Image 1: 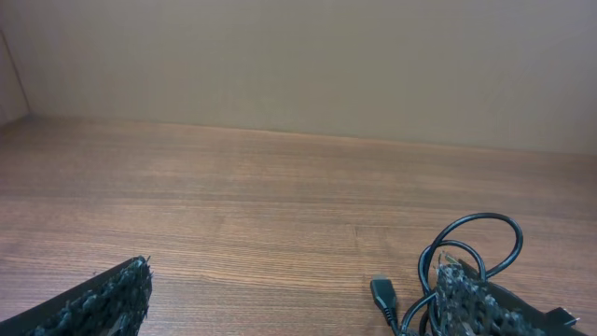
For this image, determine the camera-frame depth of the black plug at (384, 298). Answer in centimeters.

Roughly 28.0 cm

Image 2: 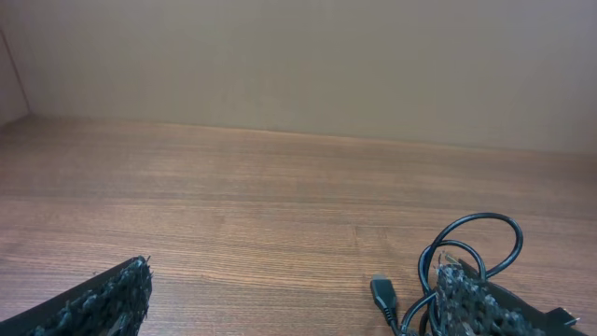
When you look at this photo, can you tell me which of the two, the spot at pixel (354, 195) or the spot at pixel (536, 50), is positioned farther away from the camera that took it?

The spot at pixel (536, 50)

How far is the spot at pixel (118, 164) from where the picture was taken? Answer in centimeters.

Roughly 46.1 cm

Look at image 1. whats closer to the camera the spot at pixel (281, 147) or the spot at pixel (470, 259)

The spot at pixel (470, 259)

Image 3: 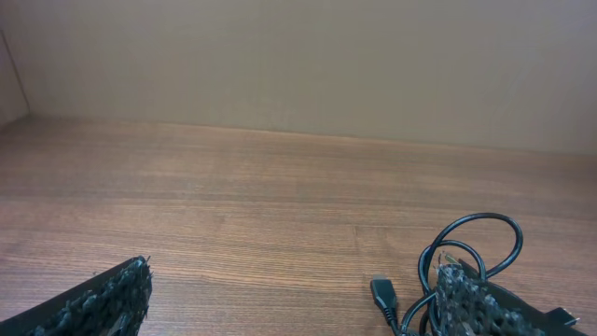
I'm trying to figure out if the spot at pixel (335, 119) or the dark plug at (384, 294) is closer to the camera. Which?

The dark plug at (384, 294)

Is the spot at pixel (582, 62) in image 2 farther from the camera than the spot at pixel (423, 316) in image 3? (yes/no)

Yes

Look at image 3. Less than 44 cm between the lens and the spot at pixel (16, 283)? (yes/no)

Yes

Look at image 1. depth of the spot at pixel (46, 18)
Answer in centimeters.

Roughly 52.5 cm

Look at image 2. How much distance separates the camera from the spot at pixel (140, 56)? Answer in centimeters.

Roughly 55.4 cm

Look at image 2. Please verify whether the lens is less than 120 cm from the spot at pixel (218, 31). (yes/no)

Yes

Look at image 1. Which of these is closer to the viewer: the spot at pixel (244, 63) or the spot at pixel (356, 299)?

The spot at pixel (356, 299)

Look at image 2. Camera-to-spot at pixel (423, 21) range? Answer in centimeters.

Roughly 51.8 cm

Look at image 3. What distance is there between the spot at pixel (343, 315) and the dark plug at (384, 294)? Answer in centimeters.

Roughly 4.4 cm

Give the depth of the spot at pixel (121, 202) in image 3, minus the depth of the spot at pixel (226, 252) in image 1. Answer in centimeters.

5.9 cm

